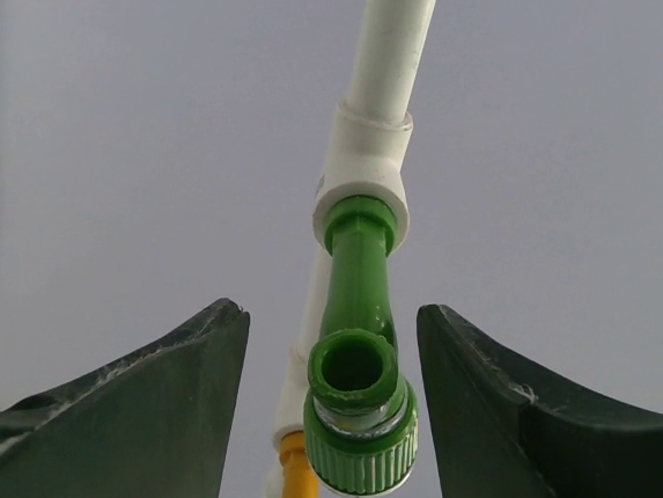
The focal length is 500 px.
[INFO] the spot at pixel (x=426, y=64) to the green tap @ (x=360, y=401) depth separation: 48.1cm
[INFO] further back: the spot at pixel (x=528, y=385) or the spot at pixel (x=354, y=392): The spot at pixel (x=354, y=392)
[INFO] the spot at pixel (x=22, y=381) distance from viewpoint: 67.5cm
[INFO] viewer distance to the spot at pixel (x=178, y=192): 64.5cm
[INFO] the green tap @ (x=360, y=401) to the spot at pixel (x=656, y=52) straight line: 70.9cm
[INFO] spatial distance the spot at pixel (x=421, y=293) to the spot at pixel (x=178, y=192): 34.5cm
